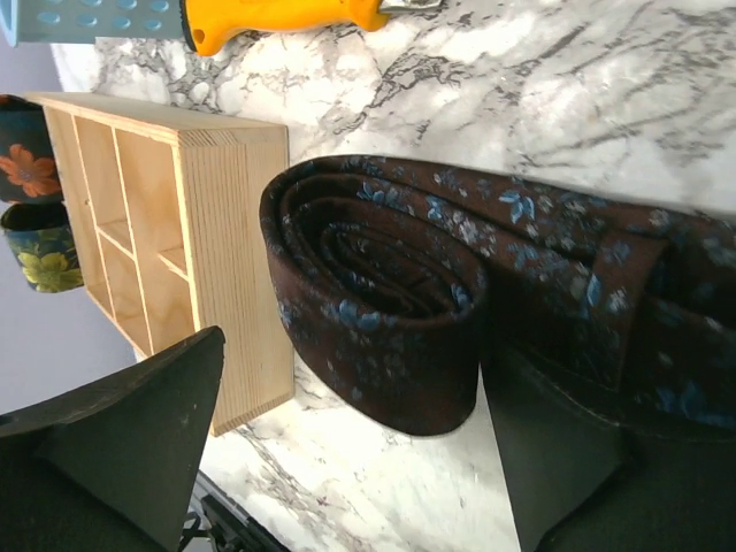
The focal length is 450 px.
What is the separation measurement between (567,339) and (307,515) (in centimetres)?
25.9

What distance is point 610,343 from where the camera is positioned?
0.109 metres

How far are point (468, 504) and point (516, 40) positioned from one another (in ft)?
0.577

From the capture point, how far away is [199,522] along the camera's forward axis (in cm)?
46.4

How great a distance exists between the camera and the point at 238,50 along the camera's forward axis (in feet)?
0.745

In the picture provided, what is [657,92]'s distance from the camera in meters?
0.107

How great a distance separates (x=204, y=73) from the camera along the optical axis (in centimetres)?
25.6

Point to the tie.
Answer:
[380, 288]

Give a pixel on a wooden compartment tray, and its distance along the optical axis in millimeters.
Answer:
(230, 253), 213 millimeters

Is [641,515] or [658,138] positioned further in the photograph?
[658,138]

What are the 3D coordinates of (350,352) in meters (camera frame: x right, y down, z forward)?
(-0.006, 0.020, 0.128)

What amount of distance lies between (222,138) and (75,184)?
0.758 ft

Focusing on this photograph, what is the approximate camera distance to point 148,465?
0.099 m

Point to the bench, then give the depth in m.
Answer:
(575, 81), 0.119 m

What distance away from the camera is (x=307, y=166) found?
0.170 m

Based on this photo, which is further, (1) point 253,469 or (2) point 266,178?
(1) point 253,469

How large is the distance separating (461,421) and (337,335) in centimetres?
4.7

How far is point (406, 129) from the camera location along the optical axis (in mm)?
164

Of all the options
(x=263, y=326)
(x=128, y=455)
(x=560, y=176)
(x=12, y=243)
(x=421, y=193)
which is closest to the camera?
(x=128, y=455)

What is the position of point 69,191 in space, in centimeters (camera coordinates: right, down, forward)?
(-23.7, -7.1, 35.0)
